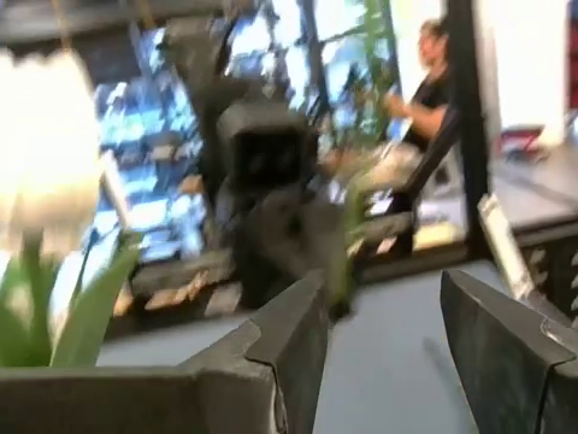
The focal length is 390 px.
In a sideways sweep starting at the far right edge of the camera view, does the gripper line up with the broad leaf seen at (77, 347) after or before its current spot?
After
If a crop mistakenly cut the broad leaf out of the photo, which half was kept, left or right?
Right
